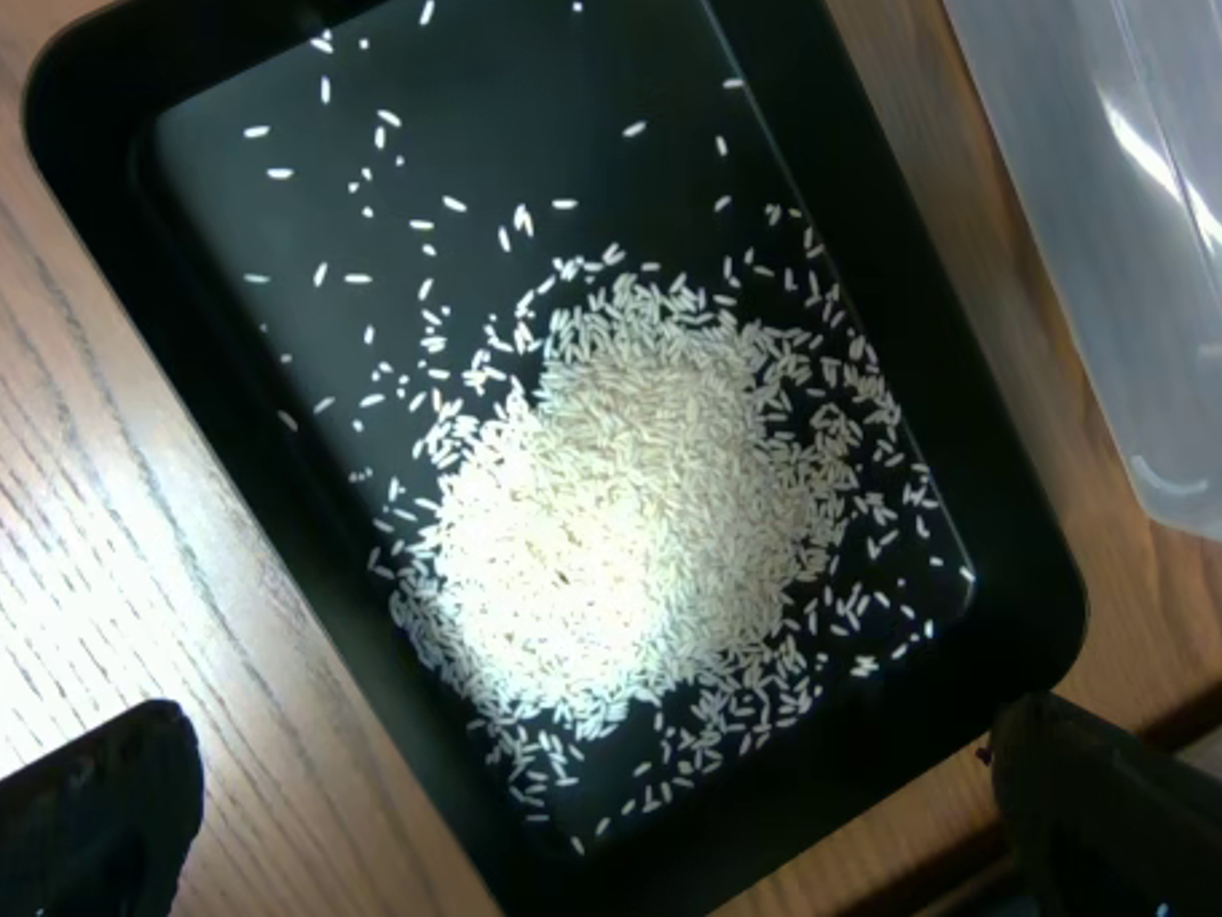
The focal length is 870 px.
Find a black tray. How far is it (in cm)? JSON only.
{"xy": [135, 124], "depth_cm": 22.2}
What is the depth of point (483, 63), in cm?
23.9
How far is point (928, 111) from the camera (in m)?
0.270
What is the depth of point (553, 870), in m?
0.264
